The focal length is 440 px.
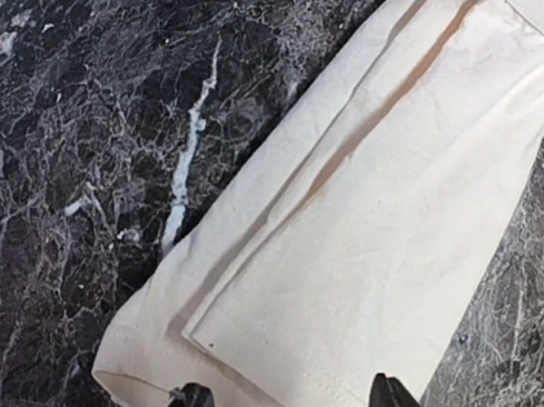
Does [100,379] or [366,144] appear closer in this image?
[100,379]

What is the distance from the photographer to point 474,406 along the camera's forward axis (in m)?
0.160

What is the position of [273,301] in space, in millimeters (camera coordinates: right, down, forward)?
(0, 31, 137)

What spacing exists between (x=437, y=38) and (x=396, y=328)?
11.2cm

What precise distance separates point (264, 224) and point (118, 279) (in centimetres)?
6.0

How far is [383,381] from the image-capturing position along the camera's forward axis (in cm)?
8.8

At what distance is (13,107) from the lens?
6.34 inches

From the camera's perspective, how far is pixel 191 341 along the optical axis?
0.439ft

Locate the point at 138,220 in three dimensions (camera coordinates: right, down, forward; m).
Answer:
(-0.049, 0.007, 0.160)

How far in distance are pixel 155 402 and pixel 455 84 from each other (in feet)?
0.507

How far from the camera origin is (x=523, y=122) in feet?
0.529

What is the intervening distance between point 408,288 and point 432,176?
0.135 ft

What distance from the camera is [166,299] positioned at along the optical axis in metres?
0.139

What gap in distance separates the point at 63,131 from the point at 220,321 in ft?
0.317

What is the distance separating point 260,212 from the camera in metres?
0.146

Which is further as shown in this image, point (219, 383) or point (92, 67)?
point (92, 67)

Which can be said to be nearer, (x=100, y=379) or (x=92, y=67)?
(x=100, y=379)

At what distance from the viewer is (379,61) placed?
0.159m

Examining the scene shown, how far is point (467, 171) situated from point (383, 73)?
0.162 ft

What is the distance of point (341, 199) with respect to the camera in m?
0.147

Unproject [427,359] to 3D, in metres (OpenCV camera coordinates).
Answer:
(0.056, 0.058, 0.149)
